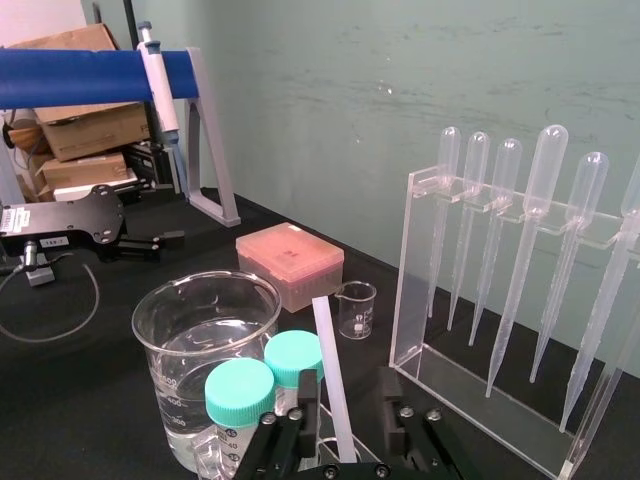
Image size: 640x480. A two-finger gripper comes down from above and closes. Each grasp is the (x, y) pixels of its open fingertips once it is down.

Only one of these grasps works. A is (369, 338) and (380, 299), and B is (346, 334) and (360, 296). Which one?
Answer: B

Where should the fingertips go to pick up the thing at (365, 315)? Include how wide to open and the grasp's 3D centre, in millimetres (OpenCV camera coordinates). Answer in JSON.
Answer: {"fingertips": [[325, 312], [384, 316]], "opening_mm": 62, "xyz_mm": [33, 72, 416]}

